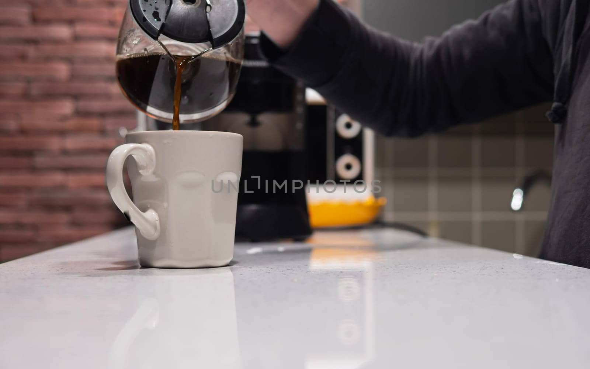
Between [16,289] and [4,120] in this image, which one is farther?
[4,120]

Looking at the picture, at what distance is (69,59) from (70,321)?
164 centimetres

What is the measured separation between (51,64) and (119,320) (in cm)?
166

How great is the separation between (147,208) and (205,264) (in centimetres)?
7

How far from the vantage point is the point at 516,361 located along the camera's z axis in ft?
0.68

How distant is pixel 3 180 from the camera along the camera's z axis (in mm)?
1663

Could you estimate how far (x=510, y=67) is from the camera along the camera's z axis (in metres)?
0.78

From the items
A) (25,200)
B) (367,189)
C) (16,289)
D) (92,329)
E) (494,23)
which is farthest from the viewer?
(25,200)

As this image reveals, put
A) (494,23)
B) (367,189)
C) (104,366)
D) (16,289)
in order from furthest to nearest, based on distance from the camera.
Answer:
(367,189), (494,23), (16,289), (104,366)

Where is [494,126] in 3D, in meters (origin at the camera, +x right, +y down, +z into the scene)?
(0.75, -0.22, 1.88)

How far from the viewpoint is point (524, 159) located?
6.17 feet

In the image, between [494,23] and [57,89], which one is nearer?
[494,23]

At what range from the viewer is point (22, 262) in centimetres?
49

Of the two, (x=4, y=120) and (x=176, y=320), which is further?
(x=4, y=120)

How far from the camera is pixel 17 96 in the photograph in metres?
1.68

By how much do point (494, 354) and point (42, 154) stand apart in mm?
1747

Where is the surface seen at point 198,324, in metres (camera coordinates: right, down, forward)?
(-0.05, 0.07, 0.26)

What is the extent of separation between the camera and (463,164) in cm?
188

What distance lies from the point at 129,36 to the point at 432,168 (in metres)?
1.53

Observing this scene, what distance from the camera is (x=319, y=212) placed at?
107 centimetres

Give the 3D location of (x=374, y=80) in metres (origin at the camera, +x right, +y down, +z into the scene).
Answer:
(0.13, -0.16, 0.79)

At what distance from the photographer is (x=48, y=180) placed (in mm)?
1673

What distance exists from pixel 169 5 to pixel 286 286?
26cm
